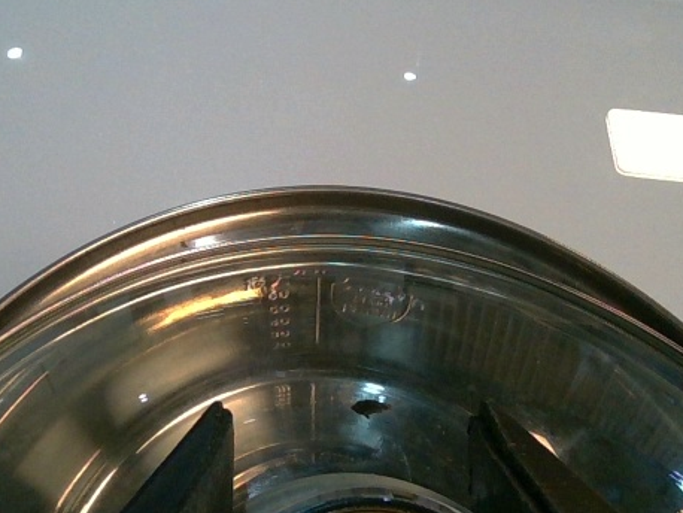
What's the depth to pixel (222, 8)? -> Pixel (222, 8) sits about 523 mm away.
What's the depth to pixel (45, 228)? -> Pixel (45, 228) sits about 364 mm away.
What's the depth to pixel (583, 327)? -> Pixel (583, 327) sits about 176 mm away.
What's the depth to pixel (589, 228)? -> Pixel (589, 228) sits about 394 mm away.
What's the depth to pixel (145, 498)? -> Pixel (145, 498) sits about 70 mm away.
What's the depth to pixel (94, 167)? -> Pixel (94, 167) sits about 400 mm away.
